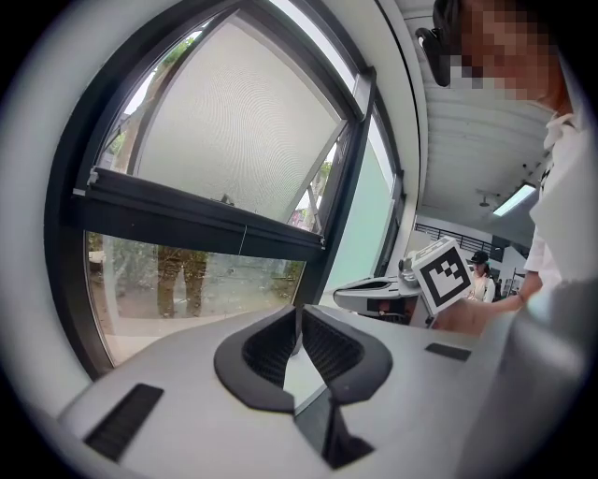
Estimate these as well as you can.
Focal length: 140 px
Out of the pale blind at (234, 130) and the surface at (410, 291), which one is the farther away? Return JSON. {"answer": "pale blind at (234, 130)"}
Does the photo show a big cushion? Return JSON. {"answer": false}
